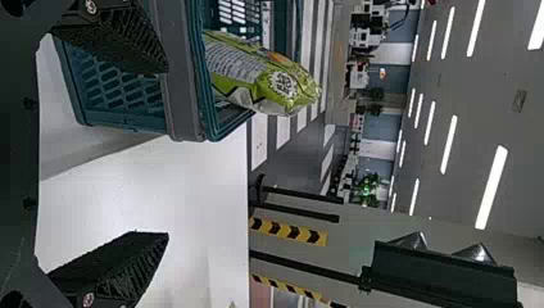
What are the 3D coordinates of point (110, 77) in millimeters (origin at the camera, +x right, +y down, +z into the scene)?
(-154, -72, 265)

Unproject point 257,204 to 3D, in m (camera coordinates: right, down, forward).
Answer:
(-0.144, 0.502, 2.693)

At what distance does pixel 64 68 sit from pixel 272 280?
2.929 metres

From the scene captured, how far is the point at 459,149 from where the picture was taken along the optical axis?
5.134 metres

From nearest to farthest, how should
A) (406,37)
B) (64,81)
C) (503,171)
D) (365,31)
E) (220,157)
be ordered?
(64,81), (220,157), (503,171), (365,31), (406,37)

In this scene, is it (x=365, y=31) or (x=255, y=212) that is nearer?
(x=255, y=212)

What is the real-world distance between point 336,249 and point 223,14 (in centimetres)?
242.0

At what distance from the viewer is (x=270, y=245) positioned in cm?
276.5

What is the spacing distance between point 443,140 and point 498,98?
2.573 meters

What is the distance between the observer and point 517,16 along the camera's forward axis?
12.140 ft

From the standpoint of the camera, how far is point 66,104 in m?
0.286

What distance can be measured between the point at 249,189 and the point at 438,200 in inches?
197.49

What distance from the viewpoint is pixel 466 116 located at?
198.26 inches

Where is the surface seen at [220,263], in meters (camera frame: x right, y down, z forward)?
(-0.125, 0.266, 0.665)

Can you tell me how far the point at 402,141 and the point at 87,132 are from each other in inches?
553.43

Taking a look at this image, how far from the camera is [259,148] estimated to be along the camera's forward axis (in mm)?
2892

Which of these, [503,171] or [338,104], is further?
[338,104]

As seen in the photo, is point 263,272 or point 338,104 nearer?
point 263,272

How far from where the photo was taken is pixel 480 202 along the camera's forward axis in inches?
155.19

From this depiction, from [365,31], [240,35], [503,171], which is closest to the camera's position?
[240,35]

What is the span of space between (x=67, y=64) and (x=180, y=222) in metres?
0.312

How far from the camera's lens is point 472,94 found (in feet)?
15.948

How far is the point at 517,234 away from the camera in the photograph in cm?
294.6
